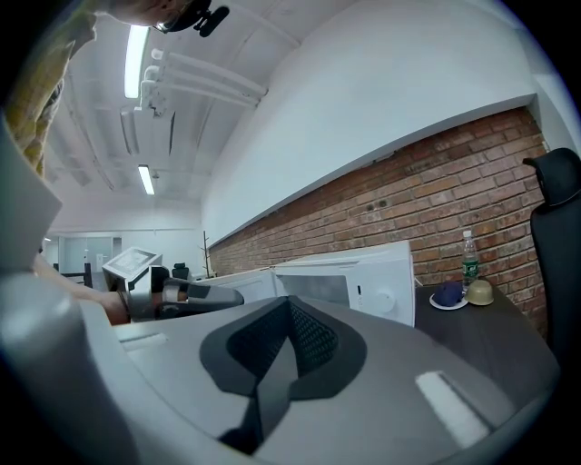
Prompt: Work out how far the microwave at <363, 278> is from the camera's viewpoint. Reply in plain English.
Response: Relative to the camera, the microwave at <363, 278> sits at a depth of 235 millimetres.

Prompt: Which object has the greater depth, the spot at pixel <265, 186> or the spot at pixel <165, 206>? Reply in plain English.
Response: Of the two, the spot at pixel <265, 186> and the spot at pixel <165, 206>, the farther is the spot at pixel <165, 206>.

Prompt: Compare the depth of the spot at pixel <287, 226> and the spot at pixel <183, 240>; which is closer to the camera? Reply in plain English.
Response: Checking the spot at pixel <287, 226> against the spot at pixel <183, 240>, the one with less depth is the spot at pixel <287, 226>.

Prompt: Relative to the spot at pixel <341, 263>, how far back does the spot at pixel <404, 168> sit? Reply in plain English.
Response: Measured from the camera, the spot at pixel <404, 168> sits behind the spot at pixel <341, 263> by 219 millimetres.

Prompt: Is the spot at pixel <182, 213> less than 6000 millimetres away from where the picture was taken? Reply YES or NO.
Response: YES

